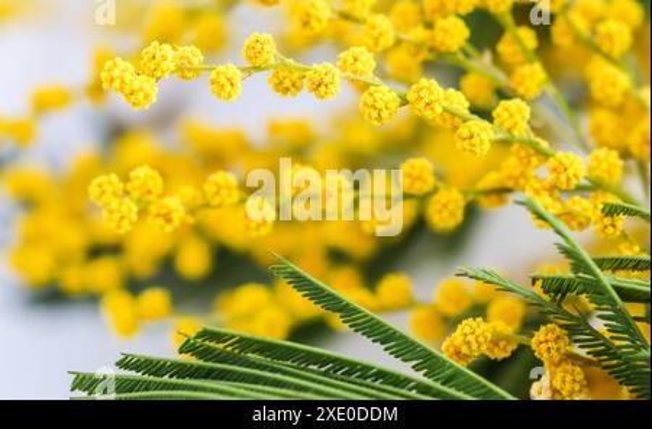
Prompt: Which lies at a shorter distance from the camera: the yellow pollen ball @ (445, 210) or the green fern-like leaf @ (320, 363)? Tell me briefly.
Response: It looks like the green fern-like leaf is nearer.

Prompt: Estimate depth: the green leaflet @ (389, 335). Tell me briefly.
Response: I'd say 0.232 metres.

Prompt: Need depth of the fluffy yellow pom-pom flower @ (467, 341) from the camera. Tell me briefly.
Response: Depth: 0.240 metres.

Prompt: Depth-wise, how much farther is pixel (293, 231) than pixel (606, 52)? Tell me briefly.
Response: The gap is 0.052 metres.

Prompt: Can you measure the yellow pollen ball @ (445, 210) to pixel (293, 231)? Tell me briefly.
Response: I get 0.075 metres.

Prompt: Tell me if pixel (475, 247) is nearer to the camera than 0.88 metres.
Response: Yes.

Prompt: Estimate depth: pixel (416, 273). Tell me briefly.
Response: 0.355 metres from the camera.

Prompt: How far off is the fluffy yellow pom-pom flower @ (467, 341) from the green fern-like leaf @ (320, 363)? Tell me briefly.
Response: Approximately 0.025 metres.

